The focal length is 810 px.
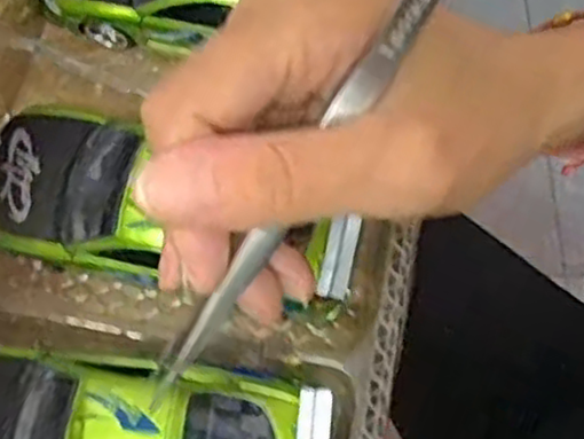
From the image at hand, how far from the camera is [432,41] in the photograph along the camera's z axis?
18.7cm

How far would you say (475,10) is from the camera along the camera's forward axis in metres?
1.094

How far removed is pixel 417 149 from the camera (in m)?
0.174

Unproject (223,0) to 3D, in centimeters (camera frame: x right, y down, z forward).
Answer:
(-2.3, -7.5, 27.4)

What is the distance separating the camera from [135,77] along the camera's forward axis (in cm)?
31.0

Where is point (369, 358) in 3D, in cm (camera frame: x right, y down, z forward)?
(2.2, 4.0, 23.3)

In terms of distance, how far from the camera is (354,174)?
0.568 ft

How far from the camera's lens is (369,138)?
6.77 inches

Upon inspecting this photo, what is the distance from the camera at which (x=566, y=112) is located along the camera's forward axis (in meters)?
0.214

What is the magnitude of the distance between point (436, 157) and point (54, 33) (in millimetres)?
186

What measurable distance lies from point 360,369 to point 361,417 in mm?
13

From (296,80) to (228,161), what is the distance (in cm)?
2.4

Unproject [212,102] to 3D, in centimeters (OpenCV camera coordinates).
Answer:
(-1.7, -2.6, 17.6)

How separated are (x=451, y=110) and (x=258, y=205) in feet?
0.163

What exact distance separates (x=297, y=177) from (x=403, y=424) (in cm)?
41.4

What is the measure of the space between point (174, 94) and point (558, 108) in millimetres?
104

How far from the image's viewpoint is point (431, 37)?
0.612ft

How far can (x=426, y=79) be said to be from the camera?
0.598ft
